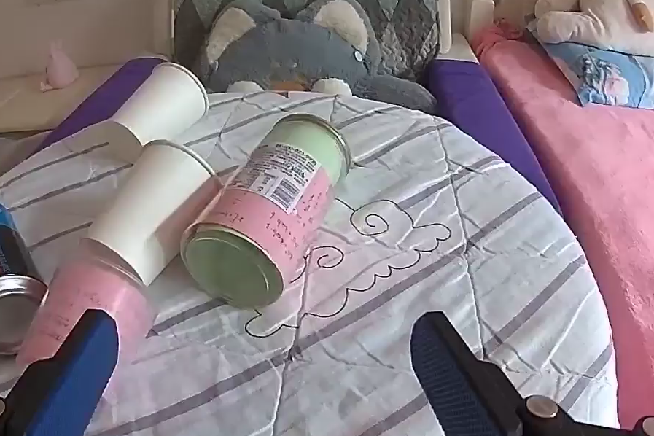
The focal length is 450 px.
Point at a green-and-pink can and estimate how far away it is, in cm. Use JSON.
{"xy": [248, 245], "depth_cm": 23.9}
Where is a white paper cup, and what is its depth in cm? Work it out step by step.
Pixel: (170, 100)
Edges: (115, 155), (195, 75)
Apparent size = sqrt((195 - 115)^2 + (155 - 75)^2) = 113 px
Physical size ≈ 11.0 cm
Distance = focal length * physical size / apparent size = 450 * 11.0 / 113 = 43.8 cm
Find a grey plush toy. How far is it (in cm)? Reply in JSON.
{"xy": [325, 50], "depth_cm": 92.0}
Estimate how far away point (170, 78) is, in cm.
42.0
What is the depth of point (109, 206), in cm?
28.4
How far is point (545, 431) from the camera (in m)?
0.060
